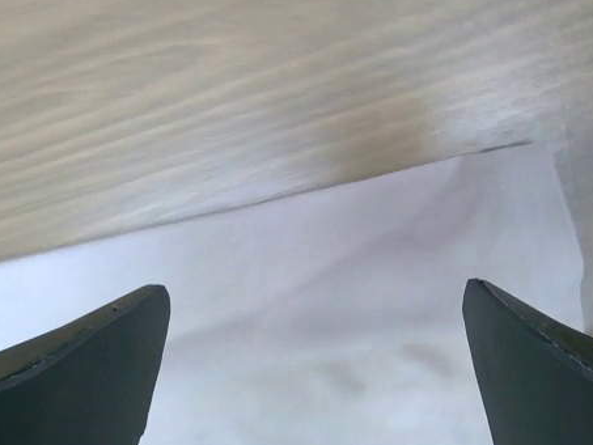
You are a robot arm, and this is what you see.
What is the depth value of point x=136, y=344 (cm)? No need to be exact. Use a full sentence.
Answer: The range from the camera to point x=136, y=344 is 13 centimetres.
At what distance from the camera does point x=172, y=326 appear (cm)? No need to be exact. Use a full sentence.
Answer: The z-distance from the camera to point x=172, y=326 is 26 centimetres.
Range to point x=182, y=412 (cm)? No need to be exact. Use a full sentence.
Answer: The image puts point x=182, y=412 at a depth of 27 centimetres.
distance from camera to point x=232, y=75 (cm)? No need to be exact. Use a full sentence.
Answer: In this image, the depth of point x=232, y=75 is roughly 24 centimetres.
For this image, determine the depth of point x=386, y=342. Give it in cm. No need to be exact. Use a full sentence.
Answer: Along the camera's viewing axis, point x=386, y=342 is 24 centimetres out.
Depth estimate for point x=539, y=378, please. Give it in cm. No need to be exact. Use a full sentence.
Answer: Point x=539, y=378 has a depth from the camera of 9 centimetres.
